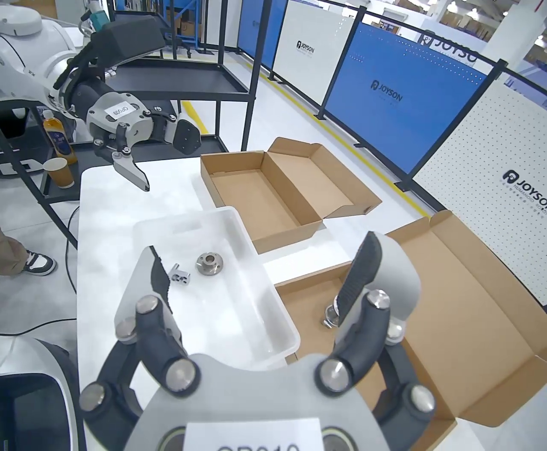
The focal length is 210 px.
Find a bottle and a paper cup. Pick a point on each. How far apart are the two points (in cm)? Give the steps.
Bottle: pixel (58, 140), depth ≈ 74.0 cm
Paper cup: pixel (62, 173), depth ≈ 69.5 cm
Offset in the image plane ≈ 16.1 cm
Depth offset = 74.0 - 69.5 = 4.5 cm
Straight-line distance = √(offset in the image plane² + depth offset²) = √(16.1² + 4.5²) = 16.7 cm
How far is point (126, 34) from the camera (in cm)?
17.6
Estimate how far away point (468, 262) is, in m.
0.395
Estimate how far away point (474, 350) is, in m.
0.323
